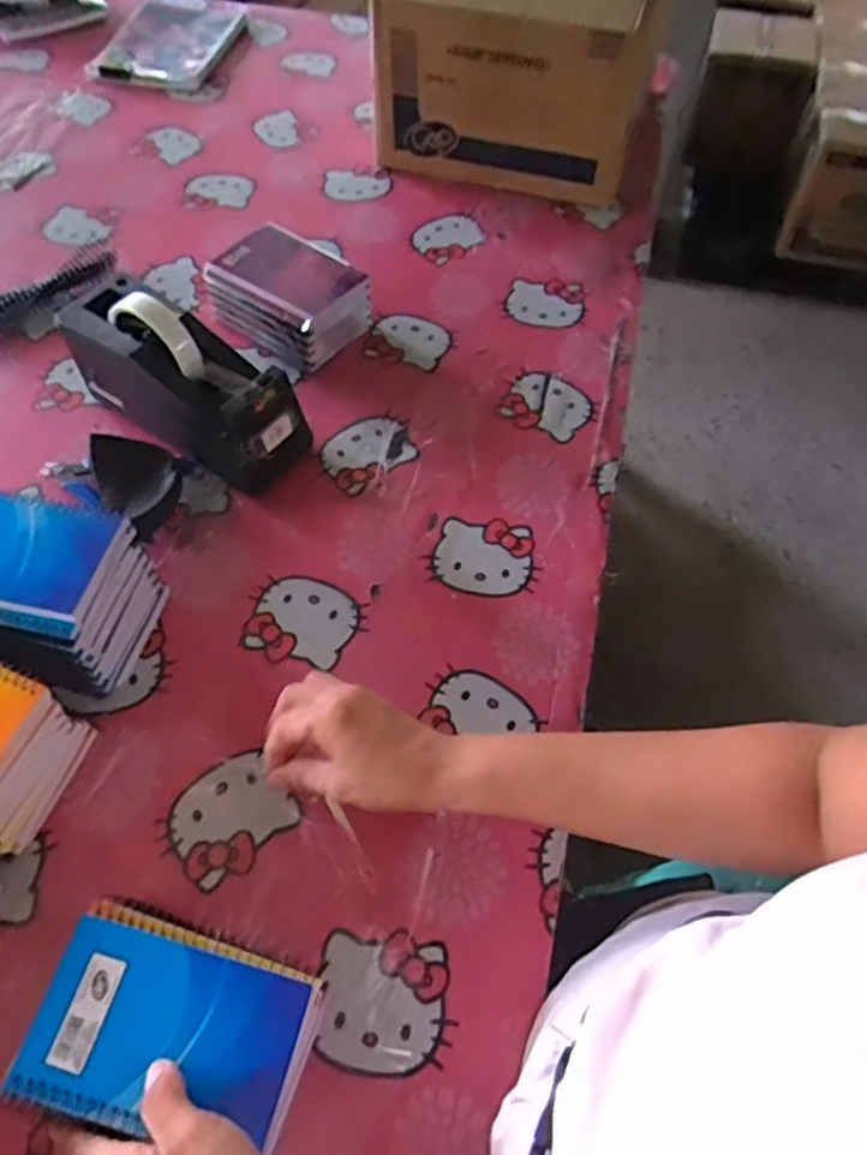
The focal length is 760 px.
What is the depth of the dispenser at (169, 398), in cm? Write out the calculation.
Opposite edges: (65, 305), (302, 456)
Actual size ≈ 23.4 cm
Size in pixels = √((302 - 65)² + (456 - 305)²) = 281 px
Depth = focal length · actual size / size in pixels = 760 · 23.4 / 281 = 63.3 cm
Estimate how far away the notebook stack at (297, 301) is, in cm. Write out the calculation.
Opposite edges: (221, 253), (354, 341)
Actual size ≈ 15.4 cm
Size in pixels = √((354 - 221)² + (341 - 253)²) = 159 px
Depth = focal length · actual size / size in pixels = 760 · 15.4 / 159 = 73.6 cm
